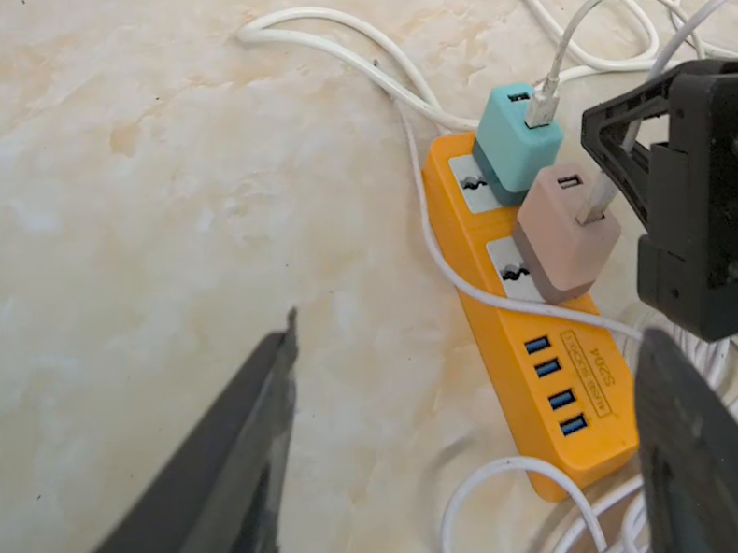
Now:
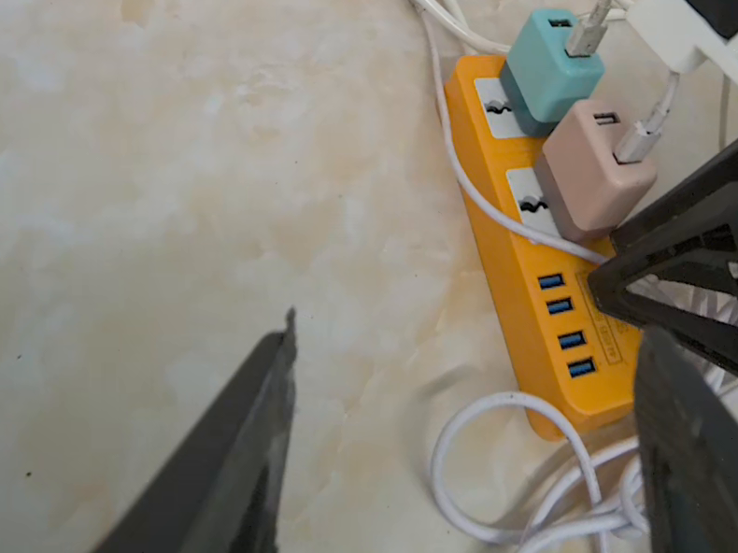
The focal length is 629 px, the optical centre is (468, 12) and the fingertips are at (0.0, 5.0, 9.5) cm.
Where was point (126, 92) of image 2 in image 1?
[121, 222]
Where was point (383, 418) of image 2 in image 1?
[390, 503]
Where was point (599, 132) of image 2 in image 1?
[562, 196]
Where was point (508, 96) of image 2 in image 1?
[482, 171]
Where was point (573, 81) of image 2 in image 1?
[535, 151]
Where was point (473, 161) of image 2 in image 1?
[453, 240]
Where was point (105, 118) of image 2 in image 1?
[102, 250]
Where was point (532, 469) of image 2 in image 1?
[537, 531]
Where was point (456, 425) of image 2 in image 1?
[461, 494]
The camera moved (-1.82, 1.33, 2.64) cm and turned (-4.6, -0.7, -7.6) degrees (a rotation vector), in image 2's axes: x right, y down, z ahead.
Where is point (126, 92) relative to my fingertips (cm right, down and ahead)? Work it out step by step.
In image 1: (121, 222)
Lens distortion: small, but non-square pixels can throw off triangulation
Estimated depth ~ 28.1 cm
Right of the camera ~ -15.3 cm
Down from the camera ~ 3.4 cm
Offset = (right, down, depth) - fingertips = (-15.3, 3.4, 28.1) - (0.0, 5.0, 9.5) = (-15.3, -1.6, 18.6) cm
Is that point where the fingertips would close? no
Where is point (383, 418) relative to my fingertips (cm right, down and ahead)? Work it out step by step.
In image 1: (390, 503)
Lens distortion: small, but non-square pixels can throw off triangulation
Estimated depth ~ 23.2 cm
Right of the camera ~ -3.1 cm
Down from the camera ~ 14.0 cm
Offset = (right, down, depth) - fingertips = (-3.1, 14.0, 23.2) - (0.0, 5.0, 9.5) = (-3.1, 9.0, 13.7) cm
Is that point where the fingertips would close? no
